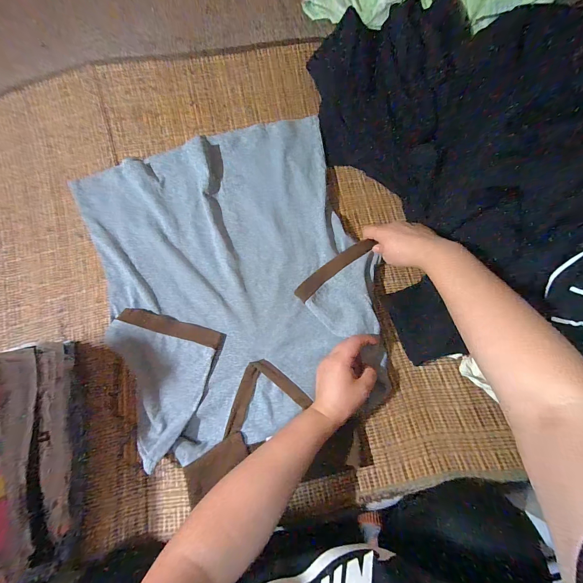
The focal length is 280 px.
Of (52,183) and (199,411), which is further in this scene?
(52,183)

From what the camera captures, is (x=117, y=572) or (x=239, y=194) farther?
(x=239, y=194)

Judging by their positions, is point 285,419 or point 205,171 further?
point 205,171

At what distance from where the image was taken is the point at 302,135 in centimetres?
49.3

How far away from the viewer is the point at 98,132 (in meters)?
0.484

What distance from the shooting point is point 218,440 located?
1.261 ft

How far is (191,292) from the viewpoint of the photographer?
1.474ft

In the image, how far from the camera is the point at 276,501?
30.5cm

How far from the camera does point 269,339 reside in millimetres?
432

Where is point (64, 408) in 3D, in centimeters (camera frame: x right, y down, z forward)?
(-30.9, 16.0, 38.2)

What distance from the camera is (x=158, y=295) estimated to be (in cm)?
44.7

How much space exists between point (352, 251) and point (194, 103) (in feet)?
1.239

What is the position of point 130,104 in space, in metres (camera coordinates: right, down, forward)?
(-0.277, -0.322, 0.482)

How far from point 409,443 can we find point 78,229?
0.612 metres

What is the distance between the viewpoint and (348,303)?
16.80 inches

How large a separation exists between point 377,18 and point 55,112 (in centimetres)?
61.4

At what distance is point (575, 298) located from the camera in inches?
11.32

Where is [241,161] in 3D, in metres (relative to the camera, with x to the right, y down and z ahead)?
(-0.087, -0.225, 0.485)

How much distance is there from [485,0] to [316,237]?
0.548 metres

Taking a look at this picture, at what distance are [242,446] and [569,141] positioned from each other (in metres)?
0.556

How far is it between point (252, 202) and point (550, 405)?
451mm
